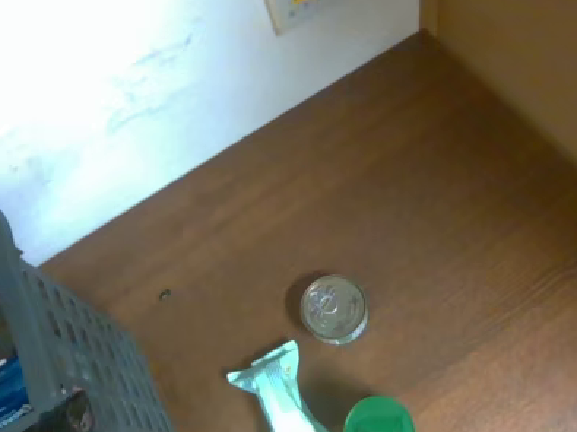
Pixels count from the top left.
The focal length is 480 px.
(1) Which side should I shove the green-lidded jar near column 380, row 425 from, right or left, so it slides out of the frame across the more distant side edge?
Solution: right
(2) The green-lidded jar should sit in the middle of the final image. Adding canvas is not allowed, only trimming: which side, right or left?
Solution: left
